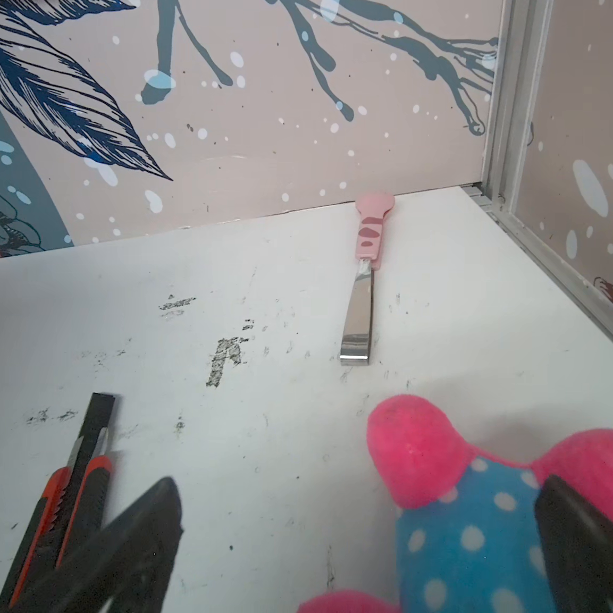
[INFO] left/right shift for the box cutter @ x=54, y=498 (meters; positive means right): -0.163
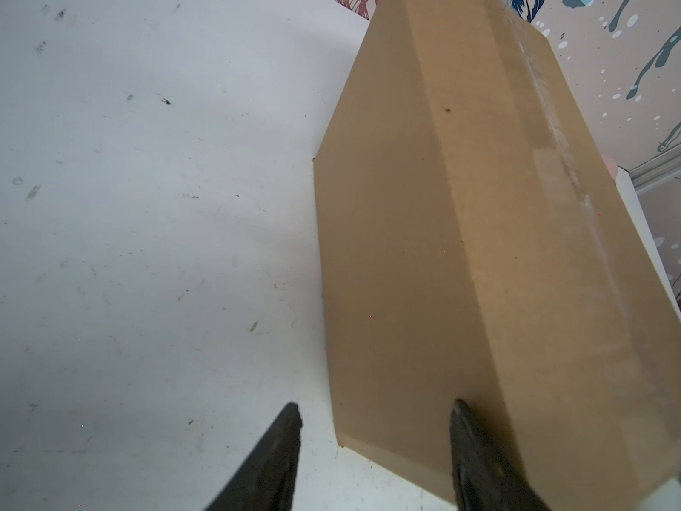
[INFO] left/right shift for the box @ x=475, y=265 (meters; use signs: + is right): +0.035
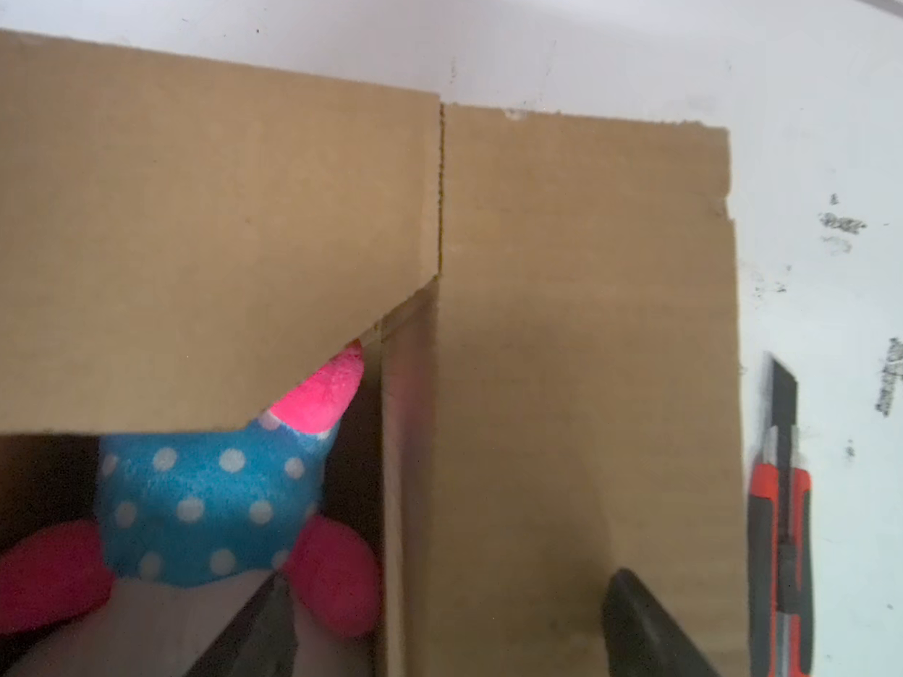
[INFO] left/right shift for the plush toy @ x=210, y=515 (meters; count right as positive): -0.068
